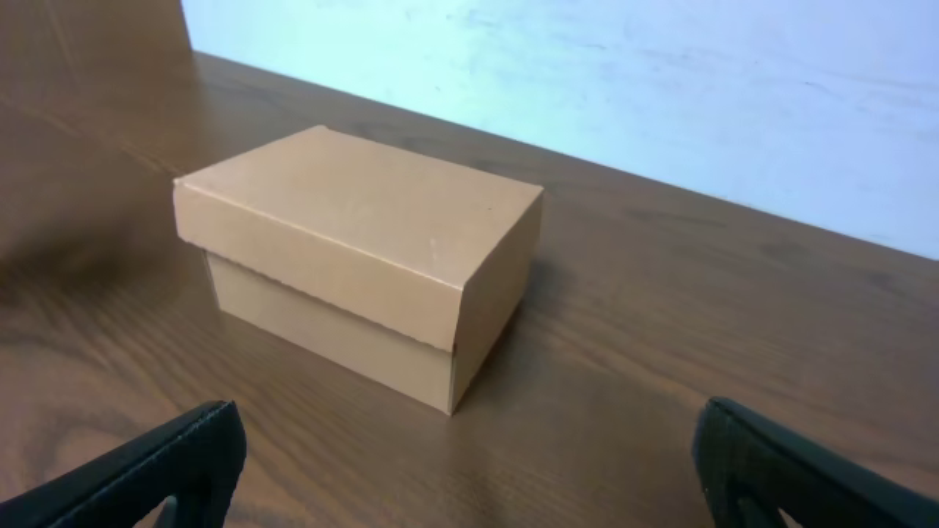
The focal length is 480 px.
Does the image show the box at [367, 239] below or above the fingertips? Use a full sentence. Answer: The box at [367, 239] appears above the fingertips in the image.
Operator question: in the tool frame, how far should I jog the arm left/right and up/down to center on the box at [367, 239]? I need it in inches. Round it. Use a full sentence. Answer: The alignment correction needed for the box at [367, 239] in the gripper's frame is 2 inches to the left and 1 inch down.
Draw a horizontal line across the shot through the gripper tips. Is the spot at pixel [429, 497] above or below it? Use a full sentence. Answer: The spot at pixel [429, 497] appears below the gripper tips in the shot.
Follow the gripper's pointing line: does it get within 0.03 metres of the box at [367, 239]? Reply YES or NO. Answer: NO.
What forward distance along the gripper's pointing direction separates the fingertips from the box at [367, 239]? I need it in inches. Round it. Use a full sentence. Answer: Projected onto the approach axis, the distance from the fingertips to the box at [367, 239] comes to 6 inches.
